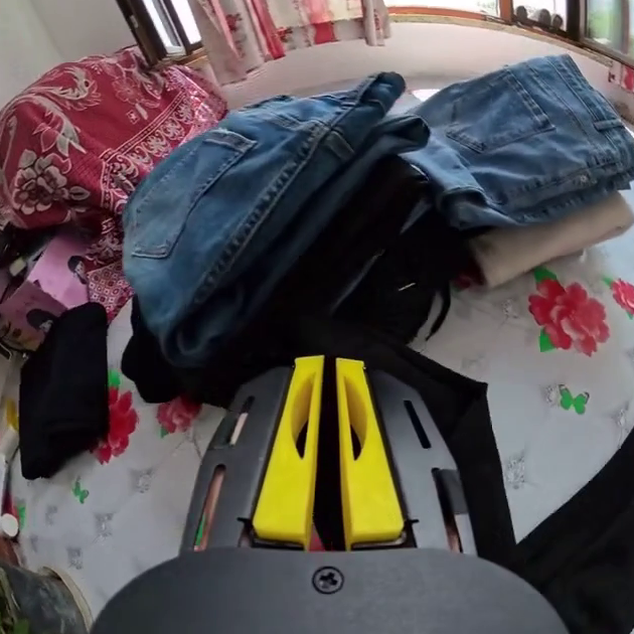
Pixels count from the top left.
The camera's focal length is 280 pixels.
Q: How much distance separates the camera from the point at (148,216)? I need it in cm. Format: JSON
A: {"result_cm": 29.9}
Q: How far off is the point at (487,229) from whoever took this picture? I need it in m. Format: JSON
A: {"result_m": 0.361}
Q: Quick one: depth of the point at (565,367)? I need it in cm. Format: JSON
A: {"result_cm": 29.5}
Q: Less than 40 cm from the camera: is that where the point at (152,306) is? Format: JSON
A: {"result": true}
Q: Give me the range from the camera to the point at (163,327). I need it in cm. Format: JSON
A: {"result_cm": 21.7}
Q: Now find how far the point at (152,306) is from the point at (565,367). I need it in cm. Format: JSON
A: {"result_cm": 50.2}
